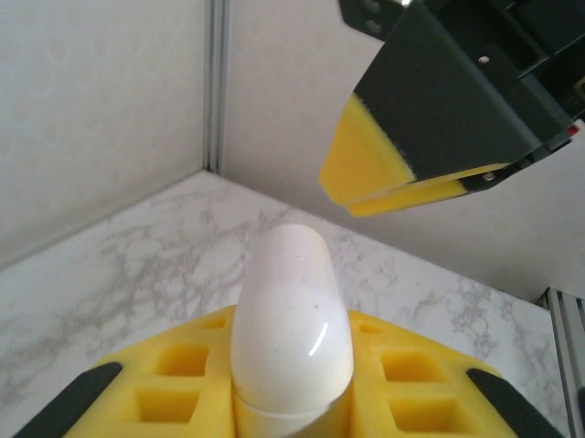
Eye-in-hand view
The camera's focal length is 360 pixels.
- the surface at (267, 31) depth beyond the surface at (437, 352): 599 millimetres.
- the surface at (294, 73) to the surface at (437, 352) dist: 681 millimetres.
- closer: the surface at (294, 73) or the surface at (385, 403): The surface at (385, 403).
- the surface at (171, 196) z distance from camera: 688 millimetres.
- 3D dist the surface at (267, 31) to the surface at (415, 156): 654 millimetres.
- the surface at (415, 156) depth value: 109 millimetres.
